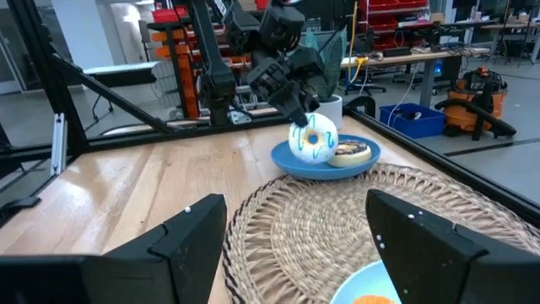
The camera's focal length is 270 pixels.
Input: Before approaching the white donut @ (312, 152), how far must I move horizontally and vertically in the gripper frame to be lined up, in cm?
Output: Move 5.5 cm right and 9.8 cm down.
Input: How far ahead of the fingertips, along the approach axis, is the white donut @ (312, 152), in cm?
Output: Approximately 32.1 cm.
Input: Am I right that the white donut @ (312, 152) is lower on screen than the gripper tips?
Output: No.
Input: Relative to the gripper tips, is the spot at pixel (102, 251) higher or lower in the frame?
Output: The spot at pixel (102, 251) is lower in the frame.
